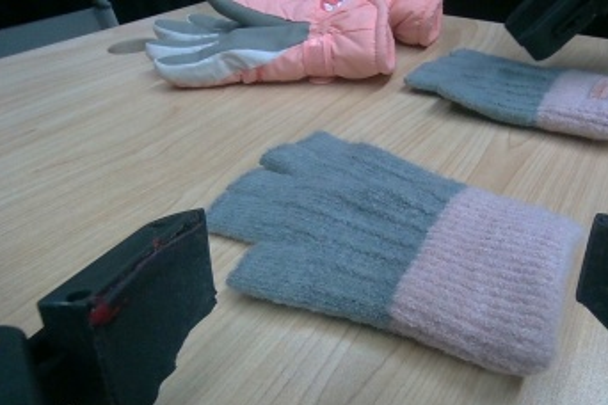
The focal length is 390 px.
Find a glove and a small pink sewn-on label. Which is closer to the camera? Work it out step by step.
Glove: pixel (392, 249), depth: about 15.5 cm
Small pink sewn-on label: pixel (603, 86), depth: about 25.7 cm
Depths: 15.5 < 25.7
Closer to the camera: glove
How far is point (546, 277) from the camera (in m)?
0.13
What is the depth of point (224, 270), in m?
0.17
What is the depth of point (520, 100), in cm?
25.4
